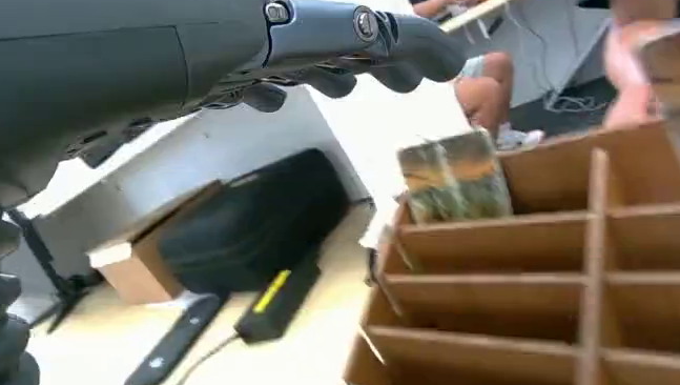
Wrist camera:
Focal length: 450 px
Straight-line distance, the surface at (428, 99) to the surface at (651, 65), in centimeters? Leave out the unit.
37.3
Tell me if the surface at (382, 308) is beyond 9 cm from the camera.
Yep.
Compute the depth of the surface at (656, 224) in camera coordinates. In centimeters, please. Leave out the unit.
14.2
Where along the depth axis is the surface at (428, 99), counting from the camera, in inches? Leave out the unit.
18.7
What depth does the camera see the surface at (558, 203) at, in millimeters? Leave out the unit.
189
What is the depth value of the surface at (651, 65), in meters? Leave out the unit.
0.109
